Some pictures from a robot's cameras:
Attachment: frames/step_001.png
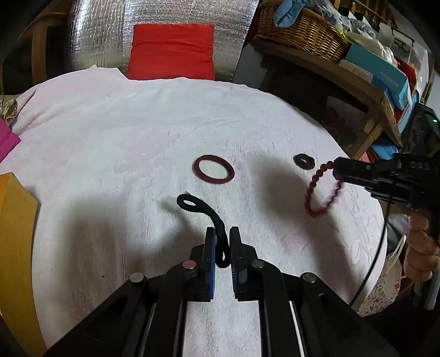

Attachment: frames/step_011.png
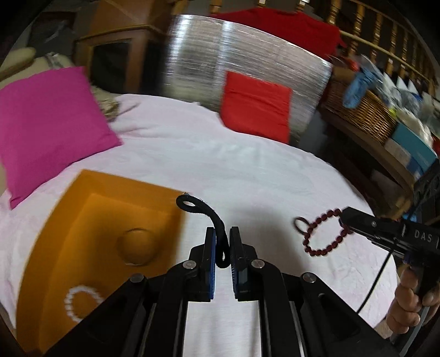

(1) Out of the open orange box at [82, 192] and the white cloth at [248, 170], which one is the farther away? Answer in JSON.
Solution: {"result": "white cloth"}
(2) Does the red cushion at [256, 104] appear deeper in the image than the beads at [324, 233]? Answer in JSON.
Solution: {"result": true}
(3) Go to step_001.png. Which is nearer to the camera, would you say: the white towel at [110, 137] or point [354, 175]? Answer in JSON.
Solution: {"result": "point [354, 175]"}
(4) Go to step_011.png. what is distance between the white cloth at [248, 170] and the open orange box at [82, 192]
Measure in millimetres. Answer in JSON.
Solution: {"result_mm": 396}
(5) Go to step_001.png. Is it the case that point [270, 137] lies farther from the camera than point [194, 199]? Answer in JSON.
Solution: {"result": true}
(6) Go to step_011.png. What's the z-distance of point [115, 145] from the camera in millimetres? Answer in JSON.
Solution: {"result_mm": 420}
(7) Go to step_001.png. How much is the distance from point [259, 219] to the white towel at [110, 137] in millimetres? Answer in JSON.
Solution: {"result_mm": 259}
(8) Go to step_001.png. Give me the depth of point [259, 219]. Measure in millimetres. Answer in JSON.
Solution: {"result_mm": 190}
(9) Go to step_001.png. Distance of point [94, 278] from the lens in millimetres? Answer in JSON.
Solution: {"result_mm": 108}
